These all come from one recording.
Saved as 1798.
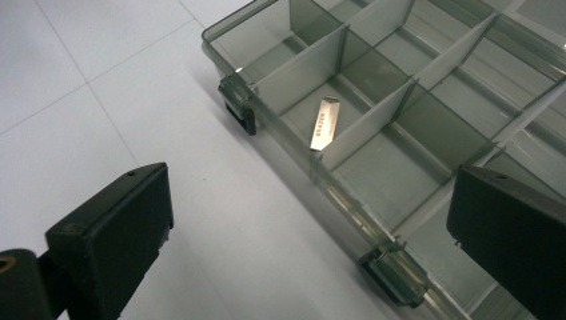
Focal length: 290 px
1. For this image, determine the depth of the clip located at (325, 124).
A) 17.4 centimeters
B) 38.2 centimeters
A)
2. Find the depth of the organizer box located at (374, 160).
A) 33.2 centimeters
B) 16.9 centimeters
B)
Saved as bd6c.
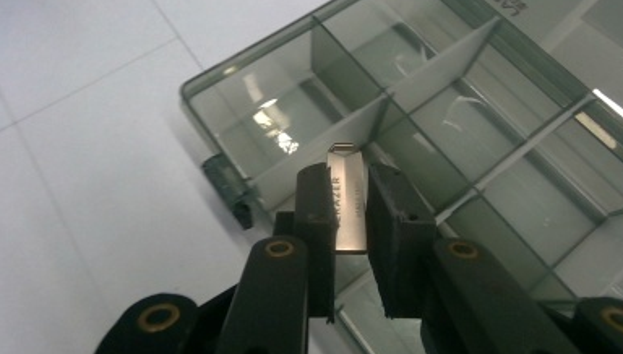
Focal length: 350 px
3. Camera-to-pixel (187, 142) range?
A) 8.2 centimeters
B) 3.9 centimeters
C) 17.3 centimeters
C)
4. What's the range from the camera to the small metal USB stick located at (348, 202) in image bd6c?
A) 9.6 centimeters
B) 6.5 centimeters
A)
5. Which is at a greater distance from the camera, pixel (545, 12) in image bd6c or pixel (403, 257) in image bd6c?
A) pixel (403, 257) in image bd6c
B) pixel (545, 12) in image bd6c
B)
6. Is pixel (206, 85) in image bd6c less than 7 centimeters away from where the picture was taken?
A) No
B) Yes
A)
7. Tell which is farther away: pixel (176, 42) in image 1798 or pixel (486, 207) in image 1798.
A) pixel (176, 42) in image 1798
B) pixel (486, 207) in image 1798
A)
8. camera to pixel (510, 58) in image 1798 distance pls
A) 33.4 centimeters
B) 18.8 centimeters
B)
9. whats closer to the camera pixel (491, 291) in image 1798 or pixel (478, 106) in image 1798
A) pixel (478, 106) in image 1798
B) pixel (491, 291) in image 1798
B)
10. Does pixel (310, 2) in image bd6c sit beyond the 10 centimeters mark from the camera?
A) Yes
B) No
A)
